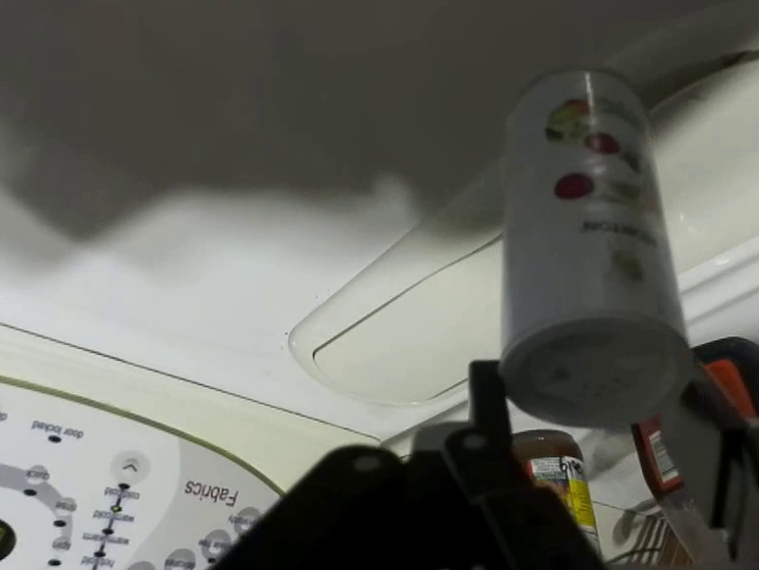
Comparing the white bottle seen at (586, 214) with the control panel seen at (0, 529), the object at greater depth is the control panel.
The direct distance between the control panel seen at (0, 529) and the white bottle seen at (586, 214) works out to 343mm.
The estimated width of the white bottle seen at (586, 214) is 38mm.
